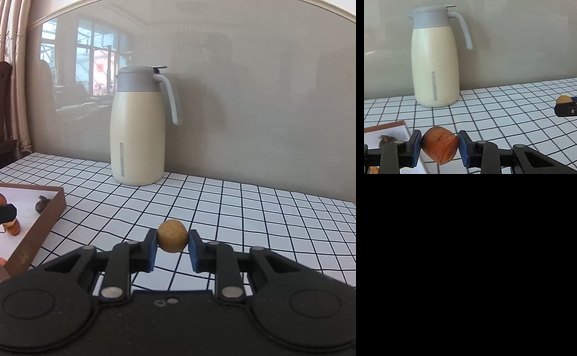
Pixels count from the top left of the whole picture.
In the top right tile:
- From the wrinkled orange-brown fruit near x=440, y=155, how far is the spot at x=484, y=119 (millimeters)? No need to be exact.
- They're about 307 millimeters apart.
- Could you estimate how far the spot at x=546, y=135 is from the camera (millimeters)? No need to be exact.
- I'd estimate 354 millimeters.
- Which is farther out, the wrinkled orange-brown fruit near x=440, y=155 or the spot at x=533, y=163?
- Looks like the wrinkled orange-brown fruit near x=440, y=155.
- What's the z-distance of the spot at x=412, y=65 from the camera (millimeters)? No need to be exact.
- Its depth is about 459 millimeters.
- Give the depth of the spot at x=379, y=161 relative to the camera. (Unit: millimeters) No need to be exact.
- Roughly 84 millimeters from the viewpoint.
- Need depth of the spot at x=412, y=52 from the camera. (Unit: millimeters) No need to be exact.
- It's about 449 millimeters away.
